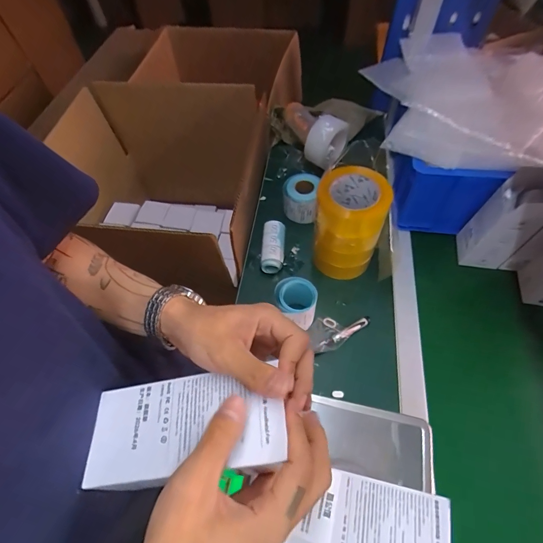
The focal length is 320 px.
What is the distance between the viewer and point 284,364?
251mm

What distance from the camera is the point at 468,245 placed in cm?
59.1

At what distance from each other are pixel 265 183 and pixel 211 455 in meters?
0.66

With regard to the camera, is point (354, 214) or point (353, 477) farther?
point (354, 214)

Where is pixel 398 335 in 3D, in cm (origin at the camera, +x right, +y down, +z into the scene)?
(21.6, 10.8, 54.3)

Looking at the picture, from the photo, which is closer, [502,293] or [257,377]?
[257,377]

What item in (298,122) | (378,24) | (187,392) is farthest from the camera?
(378,24)

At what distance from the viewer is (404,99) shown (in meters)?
0.60

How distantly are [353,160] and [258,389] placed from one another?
0.43 meters

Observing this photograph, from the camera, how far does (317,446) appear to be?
23.6 centimetres

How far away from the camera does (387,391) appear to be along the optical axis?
0.54 m

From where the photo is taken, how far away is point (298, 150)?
2.598ft

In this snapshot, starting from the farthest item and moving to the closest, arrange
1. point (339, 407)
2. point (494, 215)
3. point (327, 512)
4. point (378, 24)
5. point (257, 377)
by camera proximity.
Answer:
point (378, 24) > point (494, 215) > point (339, 407) > point (327, 512) > point (257, 377)

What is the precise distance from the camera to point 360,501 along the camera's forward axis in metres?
0.30

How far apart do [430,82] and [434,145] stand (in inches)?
6.51

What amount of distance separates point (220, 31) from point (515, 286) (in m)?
1.06

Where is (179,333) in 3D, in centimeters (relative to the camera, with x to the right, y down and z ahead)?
(-7.9, 5.3, 27.5)

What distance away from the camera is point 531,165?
19.12 inches

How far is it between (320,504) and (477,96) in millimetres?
687

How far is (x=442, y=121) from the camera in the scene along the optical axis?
0.53 m

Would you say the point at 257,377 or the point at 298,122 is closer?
the point at 257,377

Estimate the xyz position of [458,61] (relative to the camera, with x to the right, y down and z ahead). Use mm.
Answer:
(373, -418, 639)

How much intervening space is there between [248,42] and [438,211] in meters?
0.73
